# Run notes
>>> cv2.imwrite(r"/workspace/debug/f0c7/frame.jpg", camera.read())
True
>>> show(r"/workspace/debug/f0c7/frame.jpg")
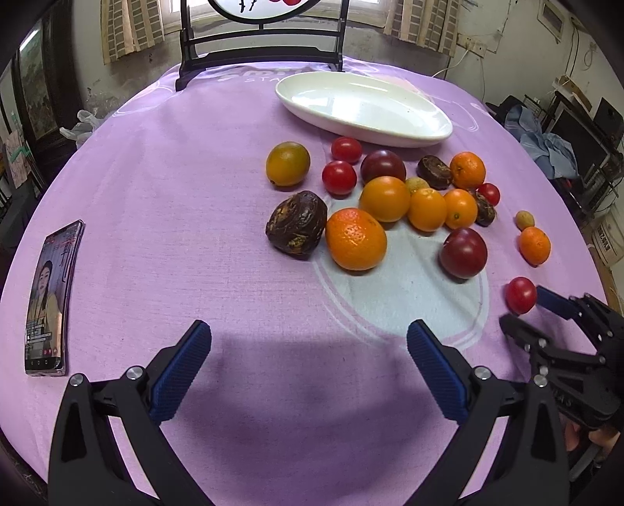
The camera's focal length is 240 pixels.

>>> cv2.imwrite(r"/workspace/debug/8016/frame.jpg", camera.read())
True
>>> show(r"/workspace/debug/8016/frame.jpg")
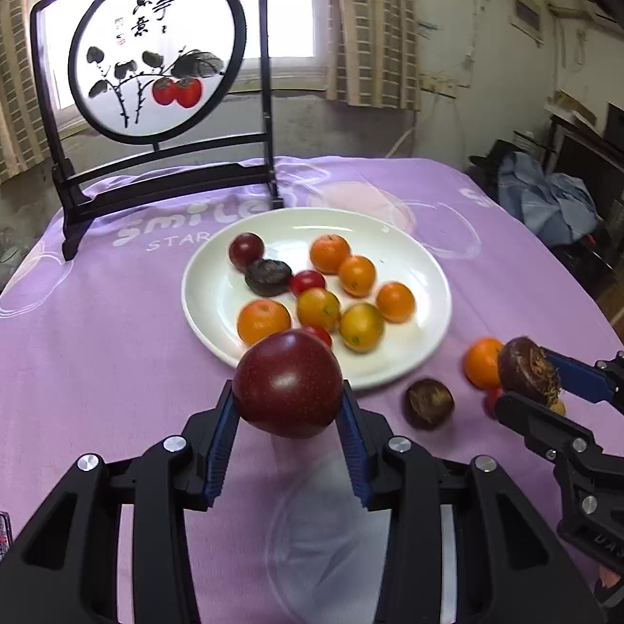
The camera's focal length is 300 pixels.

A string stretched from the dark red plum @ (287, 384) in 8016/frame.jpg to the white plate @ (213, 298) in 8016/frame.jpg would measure 20 cm.
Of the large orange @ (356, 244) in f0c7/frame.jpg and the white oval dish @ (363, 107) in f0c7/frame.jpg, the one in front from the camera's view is the large orange.
